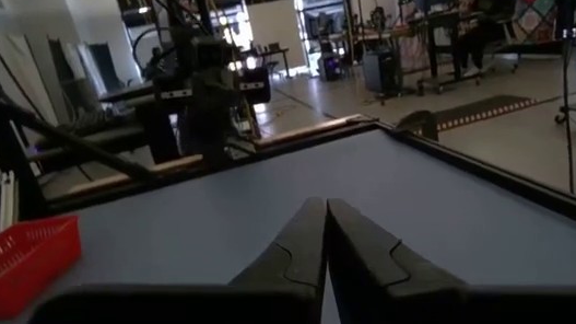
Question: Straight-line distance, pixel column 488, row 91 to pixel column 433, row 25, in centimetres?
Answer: 112.2 cm

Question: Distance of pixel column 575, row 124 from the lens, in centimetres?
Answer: 256.9 cm

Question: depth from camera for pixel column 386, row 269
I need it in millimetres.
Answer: 65 mm

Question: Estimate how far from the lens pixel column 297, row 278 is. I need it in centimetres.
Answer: 6.1 cm

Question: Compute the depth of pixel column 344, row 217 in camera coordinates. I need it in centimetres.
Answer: 9.1 cm

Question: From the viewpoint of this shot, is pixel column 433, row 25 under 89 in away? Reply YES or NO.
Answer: NO

